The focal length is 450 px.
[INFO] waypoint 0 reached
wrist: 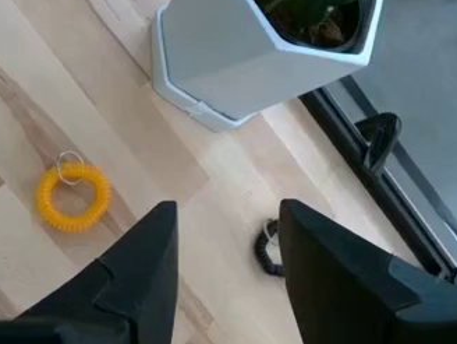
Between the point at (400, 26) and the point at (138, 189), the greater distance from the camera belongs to the point at (400, 26).
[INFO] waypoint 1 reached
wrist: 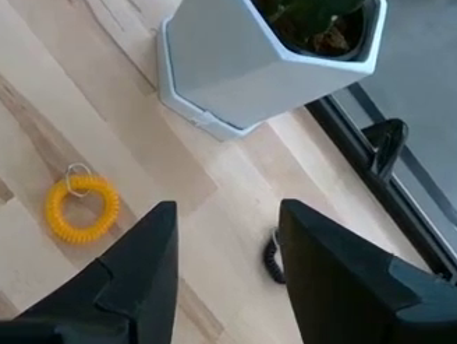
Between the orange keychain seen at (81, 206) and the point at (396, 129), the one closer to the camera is the orange keychain seen at (81, 206).
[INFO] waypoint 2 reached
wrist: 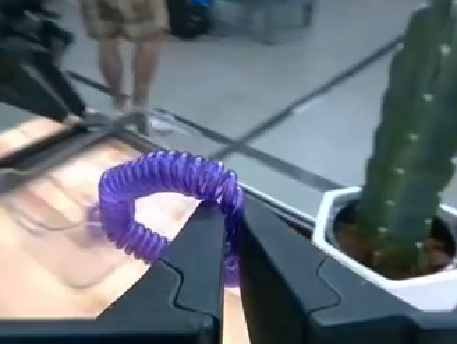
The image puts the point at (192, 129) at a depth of one hundred three inches.
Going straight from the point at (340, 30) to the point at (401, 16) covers twenty-six inches.
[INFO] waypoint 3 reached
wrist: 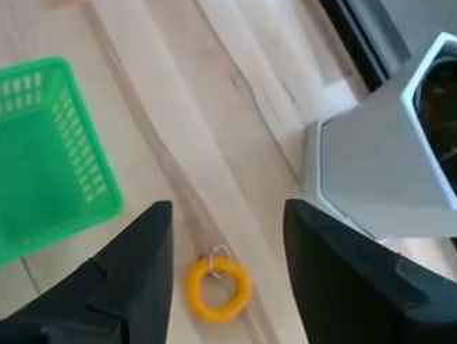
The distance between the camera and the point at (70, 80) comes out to eleven inches.
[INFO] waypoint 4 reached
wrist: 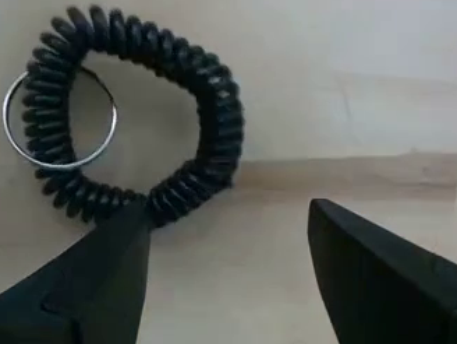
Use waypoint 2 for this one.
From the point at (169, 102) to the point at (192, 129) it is fifteen inches.
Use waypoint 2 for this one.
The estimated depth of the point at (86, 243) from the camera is twenty-four inches.
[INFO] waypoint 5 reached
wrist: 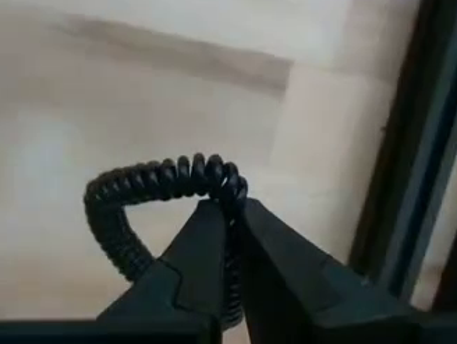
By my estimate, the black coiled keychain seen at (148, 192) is four inches from the camera.
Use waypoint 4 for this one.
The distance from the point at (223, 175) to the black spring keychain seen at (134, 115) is one inch.
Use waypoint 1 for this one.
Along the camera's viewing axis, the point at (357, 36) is thirteen inches out.
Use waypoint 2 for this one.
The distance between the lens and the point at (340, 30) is one hundred fifty-two inches.
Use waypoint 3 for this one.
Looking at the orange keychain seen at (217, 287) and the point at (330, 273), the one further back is the orange keychain seen at (217, 287).
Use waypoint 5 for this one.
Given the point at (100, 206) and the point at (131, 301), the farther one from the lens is the point at (100, 206).
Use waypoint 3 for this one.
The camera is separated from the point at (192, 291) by fourteen inches.
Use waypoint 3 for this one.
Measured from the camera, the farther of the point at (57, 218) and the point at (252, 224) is the point at (252, 224).
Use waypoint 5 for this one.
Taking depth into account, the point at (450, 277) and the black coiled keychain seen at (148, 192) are seven inches apart.
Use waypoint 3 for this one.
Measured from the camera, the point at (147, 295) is three inches away.
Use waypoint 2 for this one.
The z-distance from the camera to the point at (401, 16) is one hundred sixty inches.
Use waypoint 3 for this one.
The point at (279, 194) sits sixteen inches from the camera.
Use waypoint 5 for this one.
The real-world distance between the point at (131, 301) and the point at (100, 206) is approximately two inches.
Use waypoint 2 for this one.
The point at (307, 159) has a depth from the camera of ninety-two inches.
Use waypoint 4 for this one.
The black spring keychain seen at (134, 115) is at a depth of four inches.
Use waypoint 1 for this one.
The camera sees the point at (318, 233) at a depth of three inches.
